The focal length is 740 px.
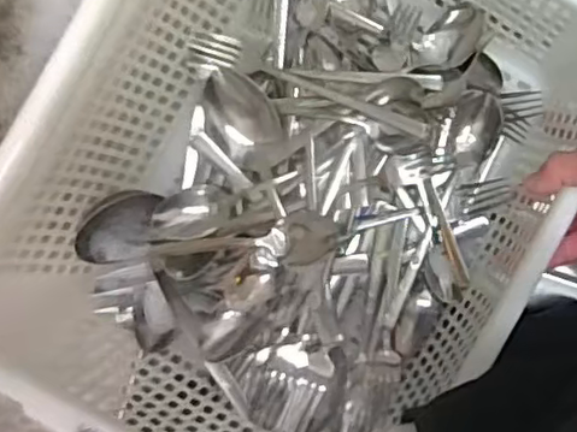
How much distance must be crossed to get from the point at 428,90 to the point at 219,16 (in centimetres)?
18.2

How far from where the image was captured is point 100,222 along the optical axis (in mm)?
628

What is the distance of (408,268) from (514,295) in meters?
0.12

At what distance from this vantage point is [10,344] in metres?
0.57

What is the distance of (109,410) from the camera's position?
1.847ft

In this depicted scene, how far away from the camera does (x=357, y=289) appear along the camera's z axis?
611 millimetres

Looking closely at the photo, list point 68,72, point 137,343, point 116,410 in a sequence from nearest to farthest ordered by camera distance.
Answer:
point 68,72, point 116,410, point 137,343

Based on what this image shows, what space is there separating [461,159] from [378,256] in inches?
4.11

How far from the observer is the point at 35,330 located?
58.6 cm

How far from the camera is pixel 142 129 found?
0.62m

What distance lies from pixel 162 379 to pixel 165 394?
0.047 ft

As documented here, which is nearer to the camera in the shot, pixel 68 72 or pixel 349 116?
pixel 68 72

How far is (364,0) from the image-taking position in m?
0.60

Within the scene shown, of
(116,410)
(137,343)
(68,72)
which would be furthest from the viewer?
(137,343)

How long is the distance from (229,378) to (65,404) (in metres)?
0.12

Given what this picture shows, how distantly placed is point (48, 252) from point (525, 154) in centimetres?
37.0

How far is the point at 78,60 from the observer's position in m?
0.50

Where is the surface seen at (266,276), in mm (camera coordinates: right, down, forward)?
(-13, 47, 614)

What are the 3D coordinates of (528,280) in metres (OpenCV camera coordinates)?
(0.163, 0.045, 0.487)

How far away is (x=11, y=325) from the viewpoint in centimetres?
57.8

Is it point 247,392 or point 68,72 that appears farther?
point 247,392

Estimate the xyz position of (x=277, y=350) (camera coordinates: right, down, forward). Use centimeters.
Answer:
(-0.4, 10.6, 61.7)

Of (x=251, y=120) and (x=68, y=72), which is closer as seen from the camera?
(x=68, y=72)
